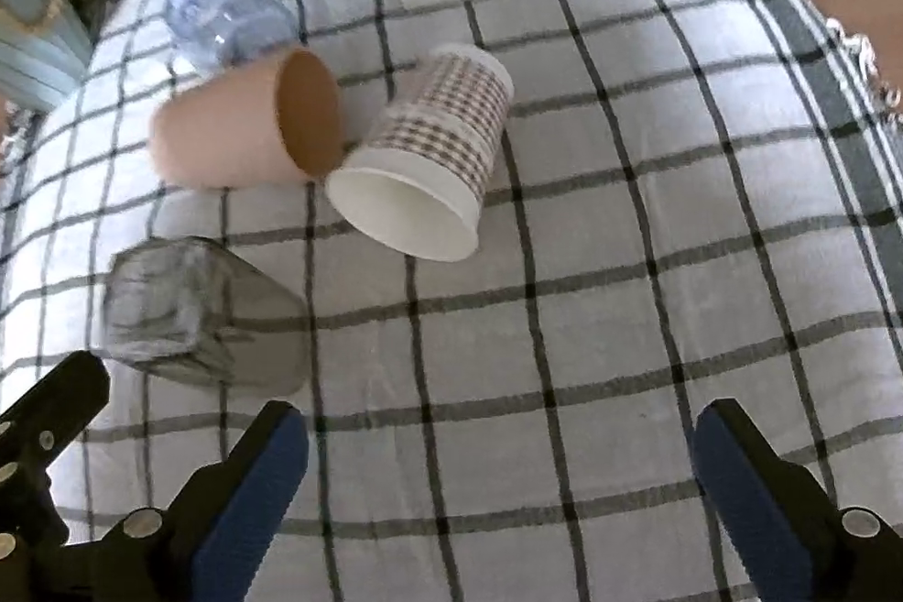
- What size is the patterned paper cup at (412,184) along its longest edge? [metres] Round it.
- I'd say 0.11 m.
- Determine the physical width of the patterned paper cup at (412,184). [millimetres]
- My estimate is 59 mm.
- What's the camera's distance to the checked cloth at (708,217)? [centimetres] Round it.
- 27 cm.
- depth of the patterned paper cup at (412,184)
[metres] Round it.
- Approximately 0.24 m.
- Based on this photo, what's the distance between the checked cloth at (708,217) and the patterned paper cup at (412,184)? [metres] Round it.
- Close to 0.15 m.
